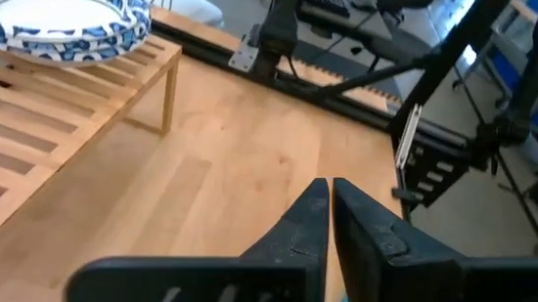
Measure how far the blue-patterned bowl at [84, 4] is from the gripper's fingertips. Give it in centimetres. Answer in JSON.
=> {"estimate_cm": 44.3}
